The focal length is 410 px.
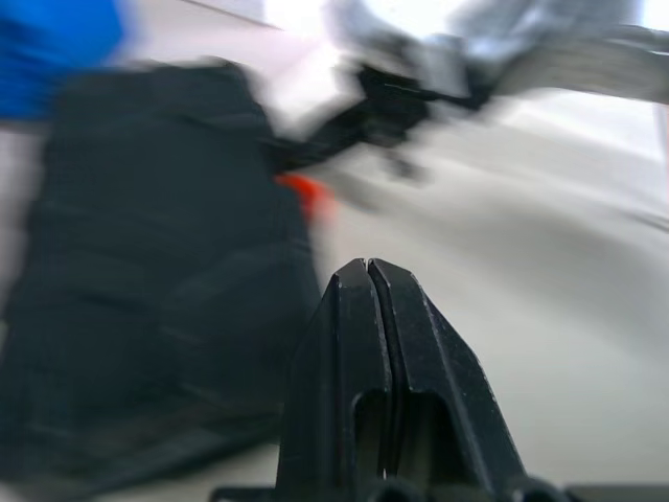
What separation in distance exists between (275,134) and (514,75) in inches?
5.41

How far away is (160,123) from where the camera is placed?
217mm

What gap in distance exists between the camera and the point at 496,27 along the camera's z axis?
21.6cm

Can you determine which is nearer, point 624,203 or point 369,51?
point 369,51

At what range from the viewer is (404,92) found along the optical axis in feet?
0.759

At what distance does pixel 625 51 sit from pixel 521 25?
0.197 ft

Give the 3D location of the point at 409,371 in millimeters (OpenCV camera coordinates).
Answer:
(11, 18, 62)

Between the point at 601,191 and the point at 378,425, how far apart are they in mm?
343

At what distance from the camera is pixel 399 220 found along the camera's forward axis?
10.38 inches

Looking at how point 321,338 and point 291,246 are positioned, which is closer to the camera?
point 321,338

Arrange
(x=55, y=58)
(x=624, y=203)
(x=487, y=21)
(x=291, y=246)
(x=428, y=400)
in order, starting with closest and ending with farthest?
(x=428, y=400) → (x=291, y=246) → (x=487, y=21) → (x=55, y=58) → (x=624, y=203)

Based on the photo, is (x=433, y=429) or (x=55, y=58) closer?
(x=433, y=429)

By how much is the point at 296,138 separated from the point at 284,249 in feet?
0.381

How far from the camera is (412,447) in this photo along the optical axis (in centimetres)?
6.4

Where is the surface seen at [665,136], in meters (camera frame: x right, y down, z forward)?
(0.322, -0.115, 0.394)

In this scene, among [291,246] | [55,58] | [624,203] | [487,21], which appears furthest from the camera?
[624,203]

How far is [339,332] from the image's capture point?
68 mm

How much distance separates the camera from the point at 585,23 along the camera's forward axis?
8.41 inches

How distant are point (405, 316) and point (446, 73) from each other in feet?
0.624

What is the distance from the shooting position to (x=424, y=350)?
0.065m

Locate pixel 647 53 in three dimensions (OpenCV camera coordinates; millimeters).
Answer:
(169, -109, 219)

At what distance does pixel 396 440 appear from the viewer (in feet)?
0.208
